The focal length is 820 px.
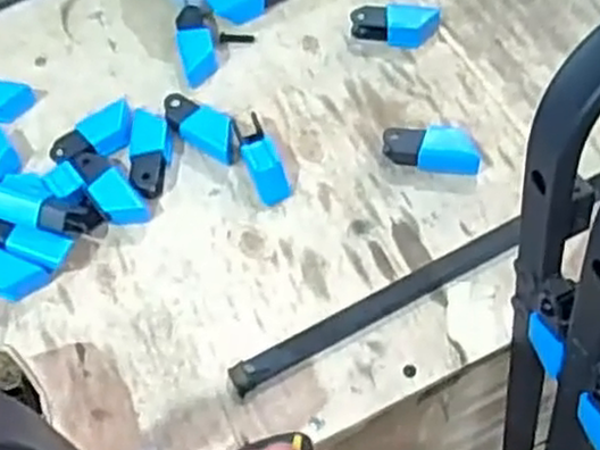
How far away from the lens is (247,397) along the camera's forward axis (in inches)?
25.78

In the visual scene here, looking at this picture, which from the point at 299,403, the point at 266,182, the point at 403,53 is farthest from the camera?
the point at 403,53

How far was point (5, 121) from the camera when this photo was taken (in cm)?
80.4

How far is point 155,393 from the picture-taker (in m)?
0.659

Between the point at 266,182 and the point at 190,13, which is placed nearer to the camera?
the point at 266,182

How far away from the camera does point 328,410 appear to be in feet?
2.121

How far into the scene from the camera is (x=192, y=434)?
2.101ft

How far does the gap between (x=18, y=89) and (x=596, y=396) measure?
23.52 inches

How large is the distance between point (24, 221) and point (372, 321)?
310 millimetres

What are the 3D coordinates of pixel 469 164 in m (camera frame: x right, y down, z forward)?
(0.152, -0.054, 0.726)

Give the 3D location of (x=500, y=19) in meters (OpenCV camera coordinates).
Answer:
(0.207, -0.212, 0.835)

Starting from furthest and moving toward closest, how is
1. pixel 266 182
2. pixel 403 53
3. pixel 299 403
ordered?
pixel 403 53, pixel 266 182, pixel 299 403

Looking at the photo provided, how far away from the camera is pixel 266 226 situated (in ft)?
2.398

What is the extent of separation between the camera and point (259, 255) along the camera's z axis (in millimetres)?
717

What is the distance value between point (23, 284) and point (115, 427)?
0.148 m

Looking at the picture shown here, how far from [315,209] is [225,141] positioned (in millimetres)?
107

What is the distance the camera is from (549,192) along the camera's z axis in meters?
0.473

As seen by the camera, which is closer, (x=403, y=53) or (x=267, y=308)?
(x=267, y=308)

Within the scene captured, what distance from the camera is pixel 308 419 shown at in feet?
2.114

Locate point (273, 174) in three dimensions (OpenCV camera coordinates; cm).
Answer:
(-2.4, -4.5, 73.0)

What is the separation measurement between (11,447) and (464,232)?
429mm

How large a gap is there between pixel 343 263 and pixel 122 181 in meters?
0.213

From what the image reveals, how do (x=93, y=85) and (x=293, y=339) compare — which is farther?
(x=93, y=85)
